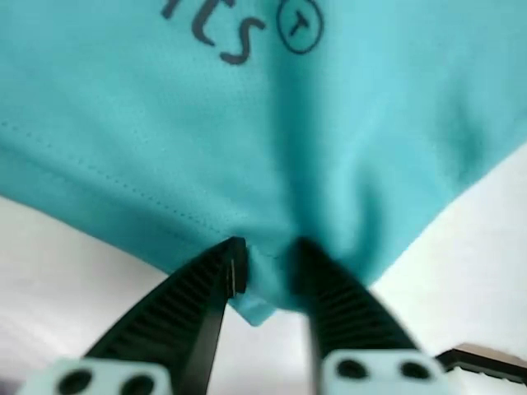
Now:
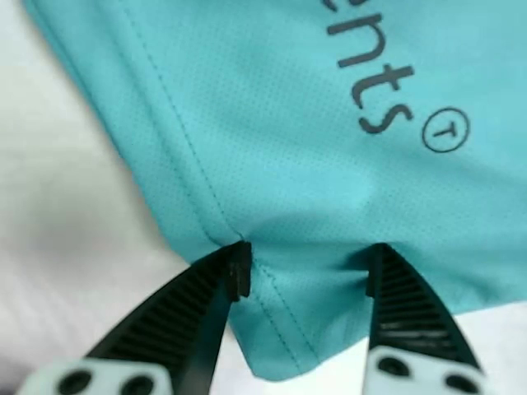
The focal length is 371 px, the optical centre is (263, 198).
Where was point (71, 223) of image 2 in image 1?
out of view
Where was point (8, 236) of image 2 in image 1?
out of view
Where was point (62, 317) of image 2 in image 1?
out of view
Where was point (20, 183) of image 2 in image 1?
out of view
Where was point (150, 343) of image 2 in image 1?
on the gripper
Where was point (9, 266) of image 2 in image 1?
out of view
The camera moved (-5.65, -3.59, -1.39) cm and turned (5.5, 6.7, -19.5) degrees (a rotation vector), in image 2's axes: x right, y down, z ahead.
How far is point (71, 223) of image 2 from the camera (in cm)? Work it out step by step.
Match in image 1: out of view, so can't triangulate
Depth ~ 11.2 cm
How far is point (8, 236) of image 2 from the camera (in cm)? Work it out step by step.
Match in image 1: out of view, so can't triangulate
Depth ~ 11.3 cm
